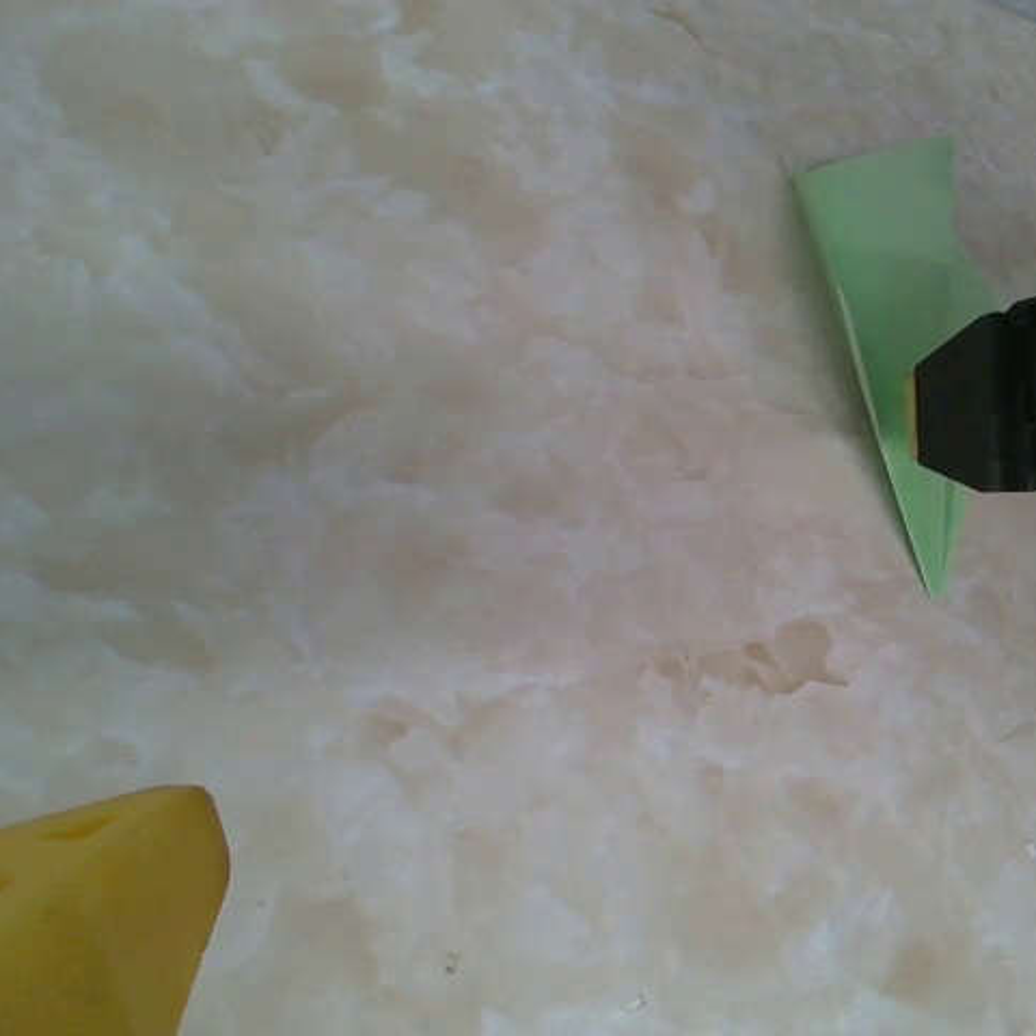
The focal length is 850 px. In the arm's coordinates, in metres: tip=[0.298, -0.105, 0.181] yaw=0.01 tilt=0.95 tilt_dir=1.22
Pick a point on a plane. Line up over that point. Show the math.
Plane: pixel (903, 281)
Spot straight below the gripper: (369, 868)
Error right in the picture ~ 0.207 m
Error up in the picture ~ 0.261 m
Picture right, in the arm's axes = (cos(yaw), sin(yaw)) = (cos(0.01), sin(0.01)) = (1.000, 0.010)
Picture up, in the arm's axes = (-sin(yaw), cos(yaw)) = (-0.010, 1.000)
Move = error right * picture right + error up * picture up = 0.207 * (1.000, 0.010) + 0.261 * (-0.010, 1.000) = (0.204, 0.263) m
New position = tip + move = (0.298, -0.105) + (0.204, 0.263) = (0.502, 0.158) m
Length of the move = sqrt(0.204**2 + 0.263**2) = 0.333 m
Lined up already (within 0.02 m)? 0.333 >= 0.02, so no
